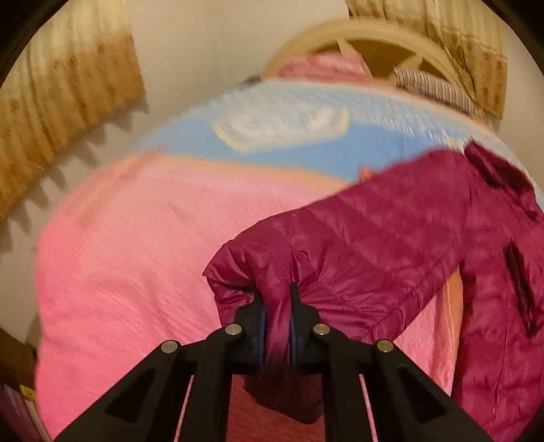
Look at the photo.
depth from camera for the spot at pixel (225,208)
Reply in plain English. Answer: The camera is separated from the spot at pixel (225,208) by 242 millimetres.
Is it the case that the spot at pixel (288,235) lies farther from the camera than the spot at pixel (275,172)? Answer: No.
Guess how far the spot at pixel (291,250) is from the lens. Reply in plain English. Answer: In camera coordinates, the spot at pixel (291,250) has a depth of 142 millimetres.
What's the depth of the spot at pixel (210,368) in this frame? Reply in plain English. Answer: The distance between the lens and the spot at pixel (210,368) is 56 millimetres.
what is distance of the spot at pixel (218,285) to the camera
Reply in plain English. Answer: The spot at pixel (218,285) has a depth from the camera of 136 millimetres.
